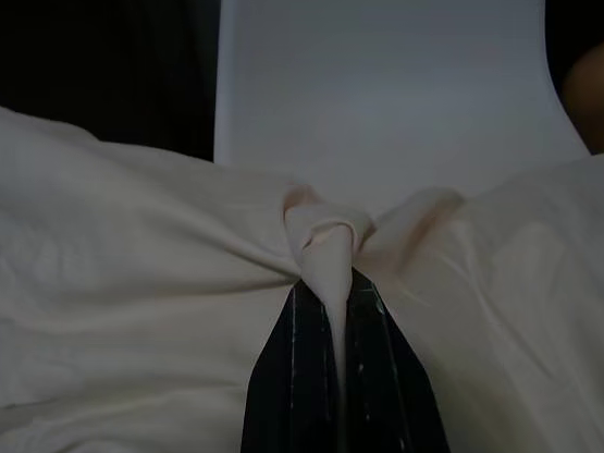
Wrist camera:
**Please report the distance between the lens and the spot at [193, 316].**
0.124m from the camera.

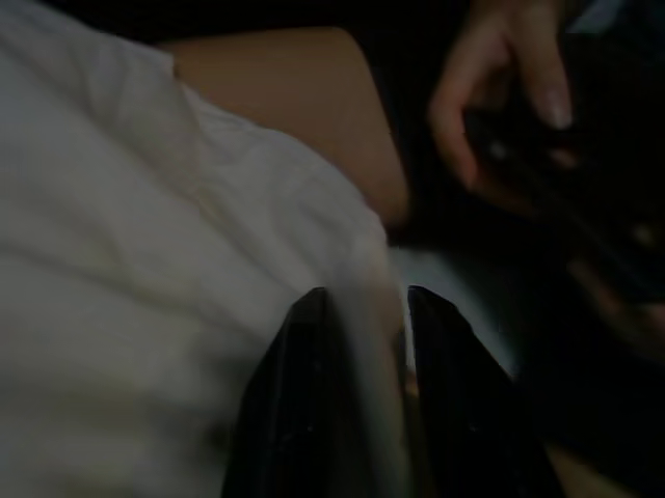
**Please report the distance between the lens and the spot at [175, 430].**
0.090m from the camera.

